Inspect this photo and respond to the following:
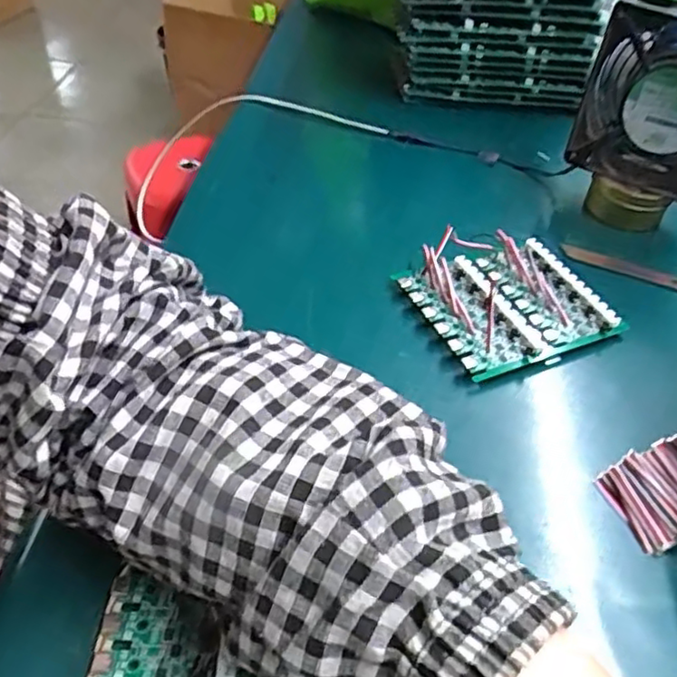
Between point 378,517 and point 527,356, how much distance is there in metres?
0.235

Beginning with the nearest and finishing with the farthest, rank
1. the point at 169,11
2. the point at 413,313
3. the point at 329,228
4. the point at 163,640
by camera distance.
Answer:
1. the point at 163,640
2. the point at 413,313
3. the point at 329,228
4. the point at 169,11

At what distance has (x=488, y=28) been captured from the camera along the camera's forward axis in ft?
1.863

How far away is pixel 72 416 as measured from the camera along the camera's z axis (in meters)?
0.241

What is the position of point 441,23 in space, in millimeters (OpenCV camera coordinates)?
(89, -267, 569)

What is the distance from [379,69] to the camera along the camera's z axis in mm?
649

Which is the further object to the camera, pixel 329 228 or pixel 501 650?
pixel 329 228

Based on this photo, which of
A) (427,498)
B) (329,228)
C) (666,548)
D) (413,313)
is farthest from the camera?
(329,228)

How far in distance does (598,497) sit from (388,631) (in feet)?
0.637

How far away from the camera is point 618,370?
15.39 inches

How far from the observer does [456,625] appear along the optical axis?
0.546 ft

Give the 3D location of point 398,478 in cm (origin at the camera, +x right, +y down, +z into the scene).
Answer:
(1.8, 4.2, 18.7)

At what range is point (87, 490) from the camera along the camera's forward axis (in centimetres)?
23.6

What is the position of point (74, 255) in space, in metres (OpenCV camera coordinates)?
(-0.091, -0.028, 0.234)

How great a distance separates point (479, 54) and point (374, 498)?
0.511 meters

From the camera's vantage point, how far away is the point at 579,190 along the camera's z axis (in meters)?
0.525

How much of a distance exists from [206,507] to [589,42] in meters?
0.542

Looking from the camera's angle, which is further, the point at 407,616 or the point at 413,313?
the point at 413,313

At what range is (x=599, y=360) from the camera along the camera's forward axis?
39.5 centimetres

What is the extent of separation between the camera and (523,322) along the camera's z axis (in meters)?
0.405

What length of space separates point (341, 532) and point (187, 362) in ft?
0.322

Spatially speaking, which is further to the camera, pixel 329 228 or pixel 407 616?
pixel 329 228

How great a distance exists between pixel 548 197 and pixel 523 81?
0.395 feet
